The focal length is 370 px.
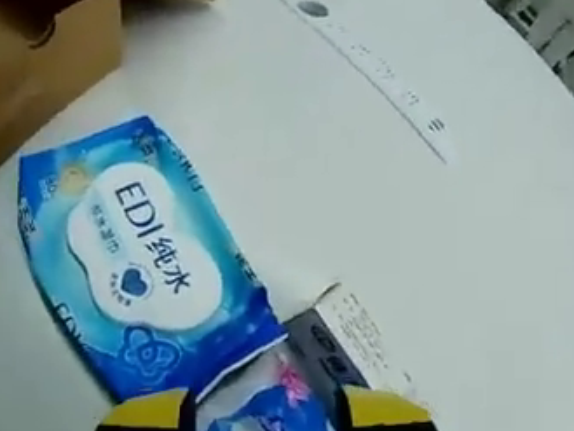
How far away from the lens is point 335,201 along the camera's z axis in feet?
0.964

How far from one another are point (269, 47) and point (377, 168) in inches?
6.65

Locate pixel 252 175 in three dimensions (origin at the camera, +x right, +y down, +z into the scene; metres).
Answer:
(-0.027, -0.031, 0.282)

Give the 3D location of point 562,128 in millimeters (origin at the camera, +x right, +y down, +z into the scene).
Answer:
(499, -162, 514)

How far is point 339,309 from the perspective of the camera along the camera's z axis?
7.36 inches

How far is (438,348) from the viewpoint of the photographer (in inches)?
10.39

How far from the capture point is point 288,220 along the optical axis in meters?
0.274

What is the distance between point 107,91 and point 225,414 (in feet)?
0.885

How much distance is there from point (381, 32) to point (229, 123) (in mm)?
278

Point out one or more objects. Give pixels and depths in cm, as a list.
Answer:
- blue wipes pack [142, 269]: 18.9 cm
- small white carton [348, 337]: 18.1 cm
- box [11, 18]: 28.4 cm

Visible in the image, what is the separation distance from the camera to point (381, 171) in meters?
0.322

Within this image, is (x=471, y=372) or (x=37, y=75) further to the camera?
(x=471, y=372)

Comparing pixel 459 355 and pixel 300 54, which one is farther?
pixel 300 54

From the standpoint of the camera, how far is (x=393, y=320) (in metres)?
0.264

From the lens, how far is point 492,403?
25.5 cm

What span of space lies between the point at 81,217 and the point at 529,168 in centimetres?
49.8

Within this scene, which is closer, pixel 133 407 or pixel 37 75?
pixel 133 407

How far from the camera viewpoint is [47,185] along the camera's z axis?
19.0cm
